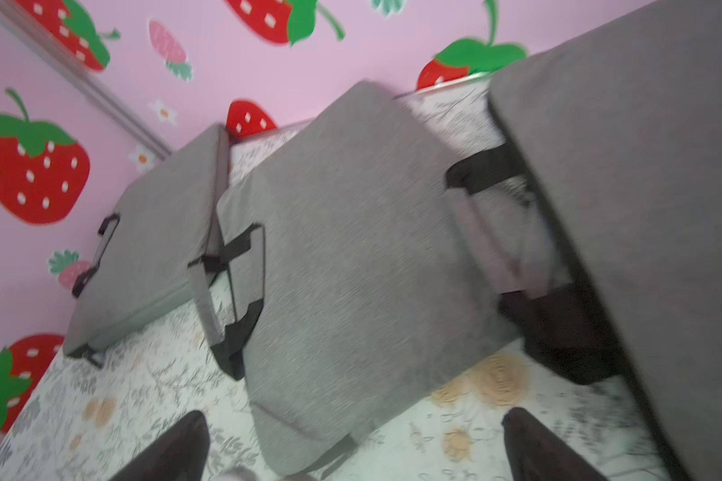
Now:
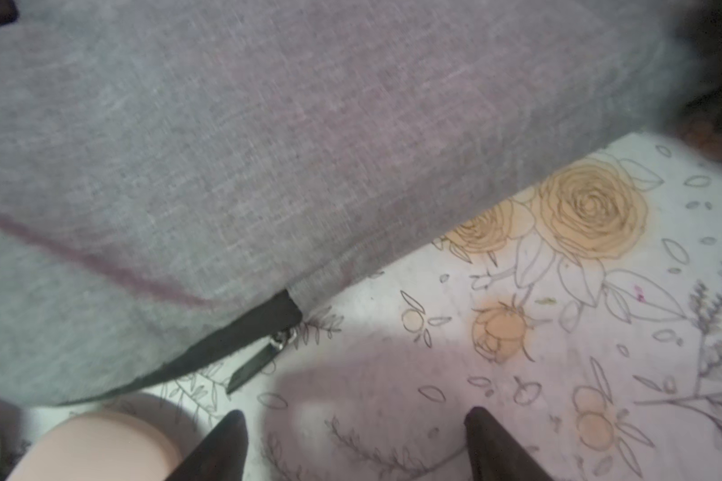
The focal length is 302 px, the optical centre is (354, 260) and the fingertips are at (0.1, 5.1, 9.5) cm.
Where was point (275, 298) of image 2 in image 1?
[345, 437]
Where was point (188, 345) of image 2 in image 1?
[320, 455]
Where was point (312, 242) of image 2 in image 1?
[356, 416]
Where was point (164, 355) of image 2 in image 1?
[314, 459]
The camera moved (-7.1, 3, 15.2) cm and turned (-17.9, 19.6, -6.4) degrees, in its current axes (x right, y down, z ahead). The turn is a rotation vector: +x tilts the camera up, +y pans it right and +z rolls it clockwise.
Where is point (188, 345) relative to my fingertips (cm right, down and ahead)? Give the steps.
In image 1: (320, 455)
Lens distortion: small, but non-square pixels can throw off triangulation
Depth ≈ 8.2 cm
Right of the camera ≈ -4.5 cm
Down from the camera ≈ 2.1 cm
From the fingertips = (right, down, depth) - fingertips = (-4.5, 2.1, 8.2) - (0.1, 5.1, 9.5) = (-4.6, -3.0, -1.3) cm
Is that point where the fingertips would close? no
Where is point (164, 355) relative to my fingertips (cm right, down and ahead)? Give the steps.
In image 1: (314, 459)
Lens distortion: small
Corrected for the turn = (314, 459) rotated by (17.9, -19.6, 6.4) degrees = (196, 347)
Parallax in x = 196 - 164 = 32 px
Pixels from centre = 196 - 354 = -158 px
Depth = (focal length * move right - pixels from centre * move ahead) / parallax = (302 * (-7.1) - (-158) * 15.2) / 32 = (-2144.2 - (-2401.6)) / 32 = 257.4 / 32 = 8.0 cm
Right of the camera ≈ -5.0 cm
Down from the camera ≈ 2.4 cm
From the fingertips = (right, down, depth) - fingertips = (-5.0, 2.4, 8.0) - (0.1, 5.1, 9.5) = (-5.1, -2.7, -1.5) cm
Is that point where the fingertips would close? no
